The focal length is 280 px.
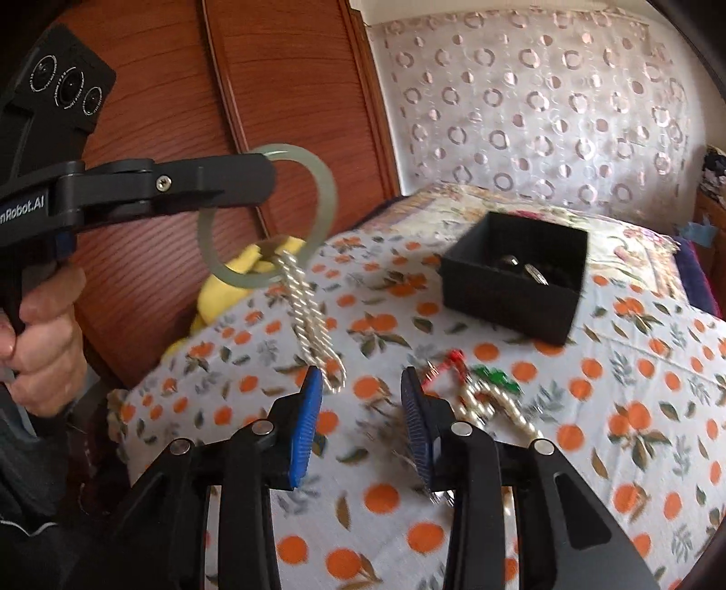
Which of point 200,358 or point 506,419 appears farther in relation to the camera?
point 200,358

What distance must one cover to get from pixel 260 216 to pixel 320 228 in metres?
0.837

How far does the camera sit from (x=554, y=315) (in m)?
0.179

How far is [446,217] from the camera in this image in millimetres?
1081

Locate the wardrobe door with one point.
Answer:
[181, 82]

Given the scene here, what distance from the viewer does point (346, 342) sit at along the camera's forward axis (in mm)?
260

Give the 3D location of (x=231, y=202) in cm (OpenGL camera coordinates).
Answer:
(-4.4, 3.5, -8.3)

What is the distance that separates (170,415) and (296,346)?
0.522 feet

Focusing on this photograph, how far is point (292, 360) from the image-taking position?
257 mm

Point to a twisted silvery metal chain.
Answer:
[313,327]

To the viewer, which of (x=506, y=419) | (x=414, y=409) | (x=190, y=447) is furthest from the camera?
(x=506, y=419)

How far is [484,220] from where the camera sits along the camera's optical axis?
28.9 cm

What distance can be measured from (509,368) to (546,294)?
0.063 meters

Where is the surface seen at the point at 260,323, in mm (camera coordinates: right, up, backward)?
(-120, -20, -319)

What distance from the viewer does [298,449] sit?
7.0 cm

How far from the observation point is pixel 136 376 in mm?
644

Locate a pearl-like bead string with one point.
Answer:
[510, 404]

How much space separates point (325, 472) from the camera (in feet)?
0.531

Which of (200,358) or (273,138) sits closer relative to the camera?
(200,358)

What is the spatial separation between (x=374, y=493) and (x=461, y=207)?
1231 millimetres
